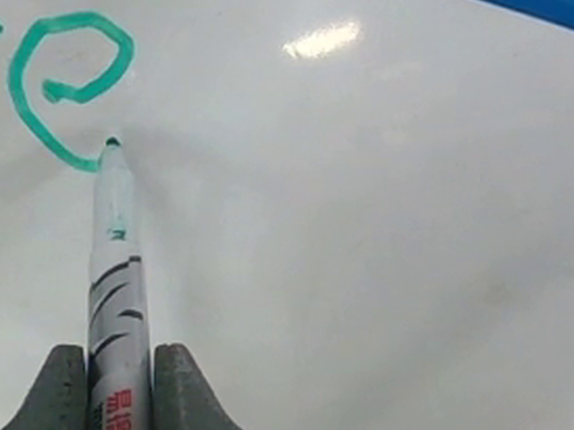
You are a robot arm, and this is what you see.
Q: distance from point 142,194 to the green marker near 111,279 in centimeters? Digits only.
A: 5.5
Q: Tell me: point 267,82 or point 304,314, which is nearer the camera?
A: point 267,82
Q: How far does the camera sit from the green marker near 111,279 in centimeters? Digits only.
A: 14.9
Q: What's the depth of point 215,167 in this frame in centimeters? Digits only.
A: 19.8
